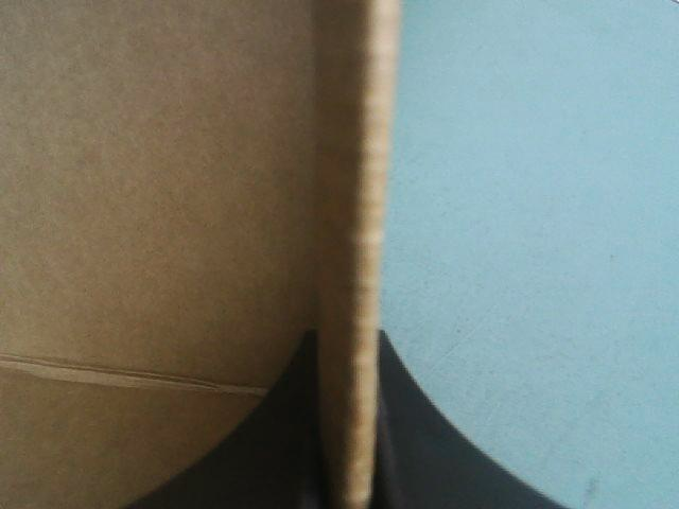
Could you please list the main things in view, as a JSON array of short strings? ["brown cardboard", "light blue surface", "dark gripper fingers"]
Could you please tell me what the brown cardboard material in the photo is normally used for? Packaging and shipping goods
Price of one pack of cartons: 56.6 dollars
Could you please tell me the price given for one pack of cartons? One pack of cartons costs 56.6 dollars.
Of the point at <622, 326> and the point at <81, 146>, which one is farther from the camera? the point at <622, 326>
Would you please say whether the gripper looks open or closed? Nearly closed, around the cardboard edge
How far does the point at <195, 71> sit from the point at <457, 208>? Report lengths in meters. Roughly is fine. approximately 0.24 m
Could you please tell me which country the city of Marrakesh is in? Morocco
